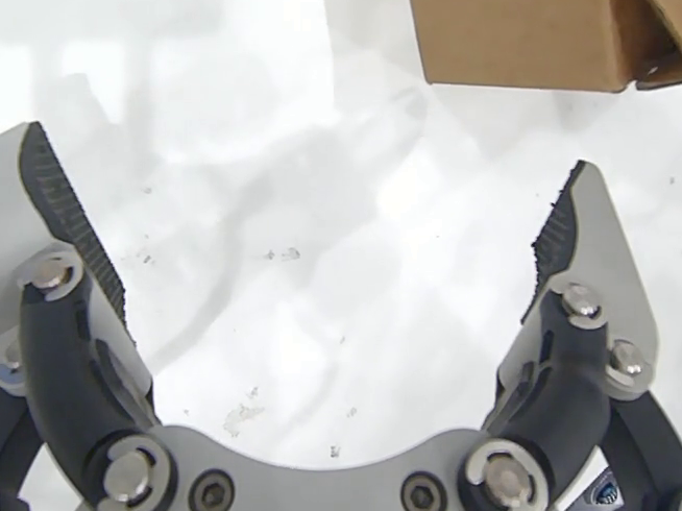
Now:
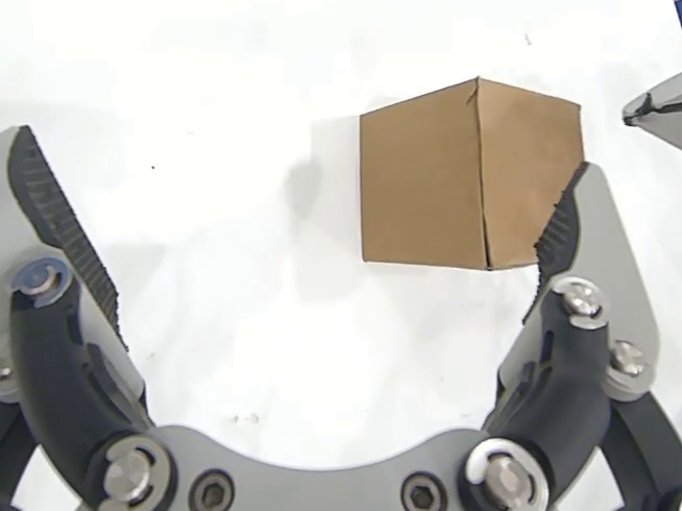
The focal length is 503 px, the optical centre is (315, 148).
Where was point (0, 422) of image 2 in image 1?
on the gripper
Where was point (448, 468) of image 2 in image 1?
on the gripper
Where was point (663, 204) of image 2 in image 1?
out of view
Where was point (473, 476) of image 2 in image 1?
on the gripper
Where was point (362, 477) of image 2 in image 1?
on the gripper
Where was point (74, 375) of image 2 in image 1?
on the gripper
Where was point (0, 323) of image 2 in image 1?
on the gripper
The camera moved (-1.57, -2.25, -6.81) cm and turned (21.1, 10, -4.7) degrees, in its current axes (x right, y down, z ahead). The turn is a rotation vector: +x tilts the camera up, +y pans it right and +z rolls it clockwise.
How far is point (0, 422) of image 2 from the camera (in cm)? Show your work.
Same point in image 1: it moves with the camera, so can't triangulate
Depth ~ 7.3 cm
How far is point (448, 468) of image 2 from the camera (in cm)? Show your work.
Same point in image 1: it moves with the camera, so can't triangulate
Depth ~ 5.8 cm
